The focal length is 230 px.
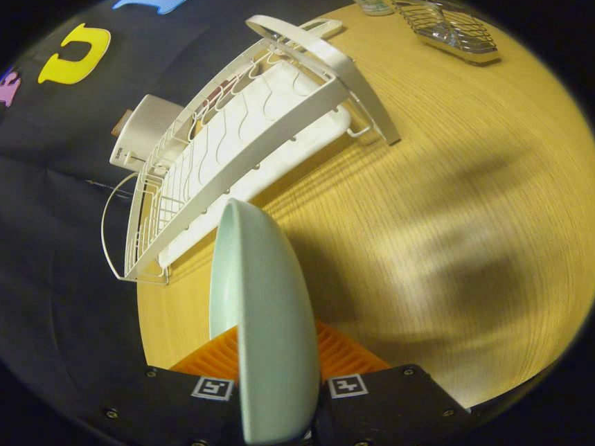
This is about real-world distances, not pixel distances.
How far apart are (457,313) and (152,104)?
0.64 meters

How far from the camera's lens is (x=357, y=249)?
15.9 cm

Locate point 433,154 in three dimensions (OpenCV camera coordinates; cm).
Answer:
(9.9, -5.7, 13.7)

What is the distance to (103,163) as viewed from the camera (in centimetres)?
63.5

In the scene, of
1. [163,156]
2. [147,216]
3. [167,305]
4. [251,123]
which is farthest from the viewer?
[147,216]

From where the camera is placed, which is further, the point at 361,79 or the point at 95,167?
the point at 95,167

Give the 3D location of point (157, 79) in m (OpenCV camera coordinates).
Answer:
(-0.420, -0.523, 0.463)

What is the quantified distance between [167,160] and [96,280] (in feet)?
2.01

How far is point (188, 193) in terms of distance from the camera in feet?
1.03

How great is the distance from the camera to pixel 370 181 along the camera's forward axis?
16.8 cm

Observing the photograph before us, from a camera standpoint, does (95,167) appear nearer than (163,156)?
No

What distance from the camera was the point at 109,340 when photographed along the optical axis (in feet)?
1.52

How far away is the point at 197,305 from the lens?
0.27m

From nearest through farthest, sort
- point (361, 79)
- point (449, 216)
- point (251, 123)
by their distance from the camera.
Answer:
point (361, 79) < point (449, 216) < point (251, 123)

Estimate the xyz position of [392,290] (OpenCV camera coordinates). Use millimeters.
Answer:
(62, 49, 132)

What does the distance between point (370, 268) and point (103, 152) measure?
3.207 ft

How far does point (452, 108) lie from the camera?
0.423 ft

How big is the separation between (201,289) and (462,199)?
307mm

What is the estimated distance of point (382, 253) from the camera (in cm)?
14.5

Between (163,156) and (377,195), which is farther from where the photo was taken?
(163,156)

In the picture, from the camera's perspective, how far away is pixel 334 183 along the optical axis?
190mm

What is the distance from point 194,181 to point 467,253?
0.34 meters

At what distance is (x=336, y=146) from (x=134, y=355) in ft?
3.03
